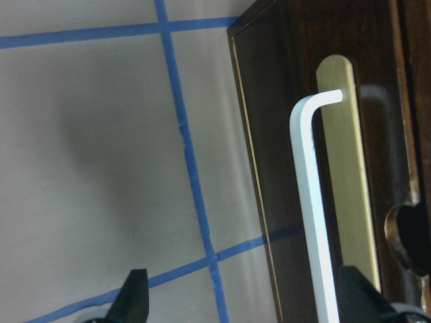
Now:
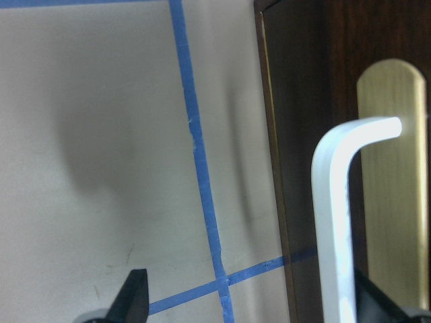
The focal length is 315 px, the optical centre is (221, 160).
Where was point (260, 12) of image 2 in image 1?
[232, 38]
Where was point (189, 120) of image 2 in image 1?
[179, 124]
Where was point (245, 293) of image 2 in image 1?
[232, 268]
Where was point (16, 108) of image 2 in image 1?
[45, 117]
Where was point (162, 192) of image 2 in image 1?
[159, 182]
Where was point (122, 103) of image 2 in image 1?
[126, 111]
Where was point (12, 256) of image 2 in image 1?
[40, 236]
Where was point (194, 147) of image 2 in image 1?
[184, 145]
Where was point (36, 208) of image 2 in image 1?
[59, 196]
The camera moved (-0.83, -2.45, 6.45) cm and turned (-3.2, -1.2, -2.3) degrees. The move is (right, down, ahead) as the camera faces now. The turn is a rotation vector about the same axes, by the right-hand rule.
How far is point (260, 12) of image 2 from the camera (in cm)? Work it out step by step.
In image 1: (232, 38)
Lens distortion: small
Without the rotation = (232, 38) rotated by (3.2, 1.2, 2.3) degrees = (244, 18)
Shift in x = 244 - 260 = -16 px
Pixels from centre = 244 - 221 = 23 px
Depth = (focal length * move right - pixels from centre * move ahead) / shift = (315 * (-0.83) - 23 * 6.45) / (-16) = (-261.45 - 148.35) / (-16) = -409.8 / (-16) = 25.6 cm
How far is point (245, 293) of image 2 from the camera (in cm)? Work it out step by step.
In image 1: (232, 268)
Lens distortion: small
Without the rotation = (232, 268) rotated by (3.2, 1.2, 2.3) degrees = (234, 249)
Shift in y = 249 - 293 = -44 px
Pixels from centre = 249 - 160 = 89 px
Depth = (focal length * move down - pixels from centre * move ahead) / shift = (315 * (-2.45) - 89 * 6.45) / (-44) = (-771.75 - 574.05) / (-44) = -1345.8 / (-44) = 30.6 cm
